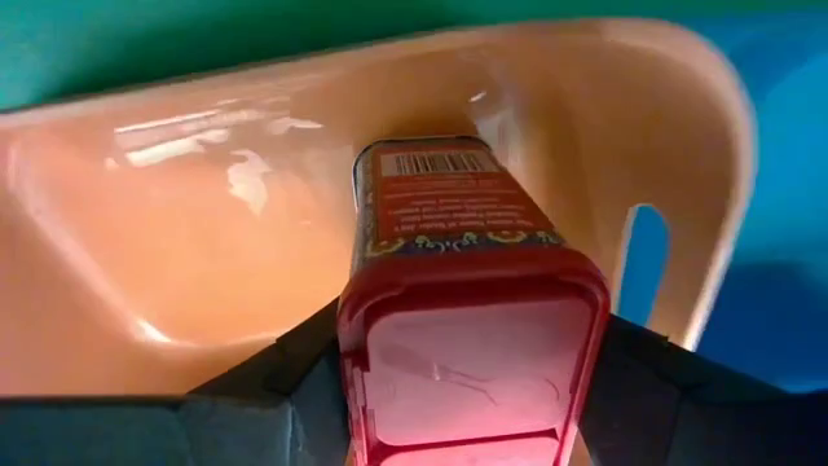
Question: Tell me how far the end effector's fingertips are from the magenta-red cube seen at (x=461, y=259). (Unit: m) Leave out the unit.
Answer: 0.043

